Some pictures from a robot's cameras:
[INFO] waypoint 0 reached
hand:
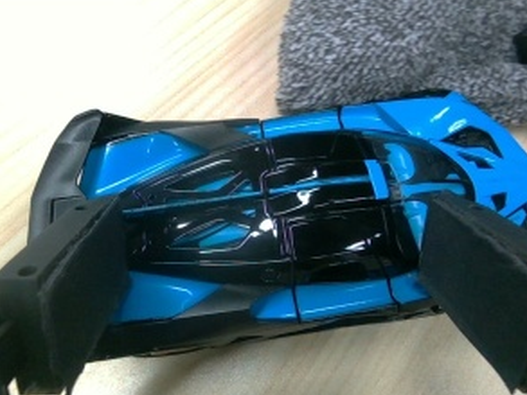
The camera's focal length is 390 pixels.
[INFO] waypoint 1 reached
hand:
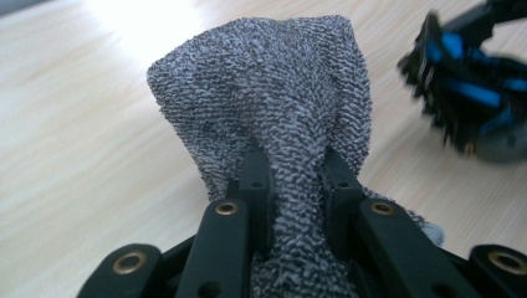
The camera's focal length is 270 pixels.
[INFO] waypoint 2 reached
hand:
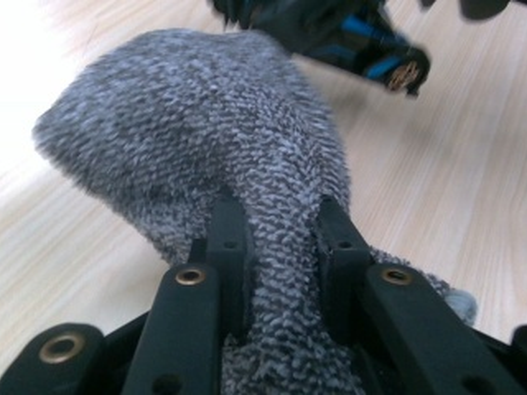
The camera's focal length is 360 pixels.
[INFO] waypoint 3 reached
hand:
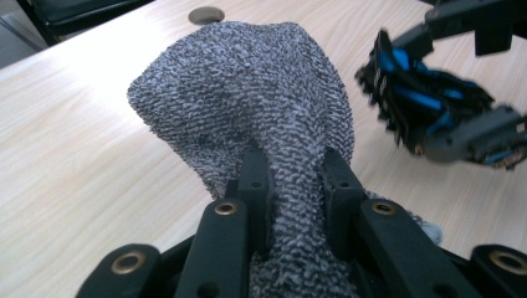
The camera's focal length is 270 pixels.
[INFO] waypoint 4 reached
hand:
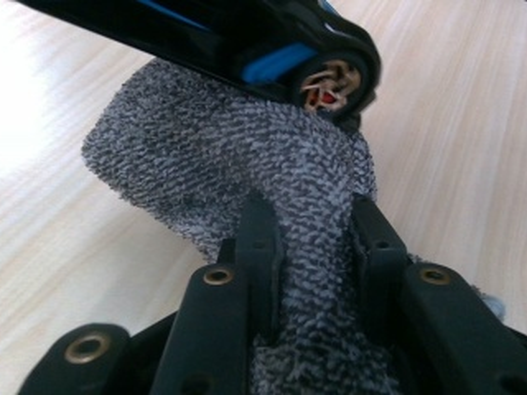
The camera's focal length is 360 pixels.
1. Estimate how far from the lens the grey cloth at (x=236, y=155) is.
Maybe 9.2 centimetres.
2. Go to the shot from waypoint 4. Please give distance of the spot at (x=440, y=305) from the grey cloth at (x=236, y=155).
Roughly 5.7 centimetres in a straight line.
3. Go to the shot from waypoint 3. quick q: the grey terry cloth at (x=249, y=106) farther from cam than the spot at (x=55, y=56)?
no
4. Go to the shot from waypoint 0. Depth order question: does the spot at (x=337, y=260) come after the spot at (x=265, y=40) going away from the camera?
no
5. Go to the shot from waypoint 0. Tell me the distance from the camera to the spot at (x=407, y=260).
Estimated at 9.4 centimetres.
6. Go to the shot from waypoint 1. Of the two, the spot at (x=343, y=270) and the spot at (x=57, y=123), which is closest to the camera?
Going with the spot at (x=343, y=270).
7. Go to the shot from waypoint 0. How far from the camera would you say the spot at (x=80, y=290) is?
Somewhere near 6.7 centimetres.
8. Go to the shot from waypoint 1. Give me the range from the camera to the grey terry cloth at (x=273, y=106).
Around 9.1 centimetres.
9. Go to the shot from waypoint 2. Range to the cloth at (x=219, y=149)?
9.4 centimetres from the camera.
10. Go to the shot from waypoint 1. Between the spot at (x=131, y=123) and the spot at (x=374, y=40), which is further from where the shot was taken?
The spot at (x=374, y=40), I'd say.
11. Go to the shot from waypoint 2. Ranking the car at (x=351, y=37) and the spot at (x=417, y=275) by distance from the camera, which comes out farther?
The car at (x=351, y=37).
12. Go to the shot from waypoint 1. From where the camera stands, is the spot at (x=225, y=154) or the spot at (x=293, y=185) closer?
The spot at (x=293, y=185) is closest.
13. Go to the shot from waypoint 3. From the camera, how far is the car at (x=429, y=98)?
That's 13.6 centimetres.
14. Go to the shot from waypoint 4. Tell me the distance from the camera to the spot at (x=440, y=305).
Maybe 6.1 centimetres.
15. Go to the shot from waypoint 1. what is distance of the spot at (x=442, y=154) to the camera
20.7 centimetres, roughly.
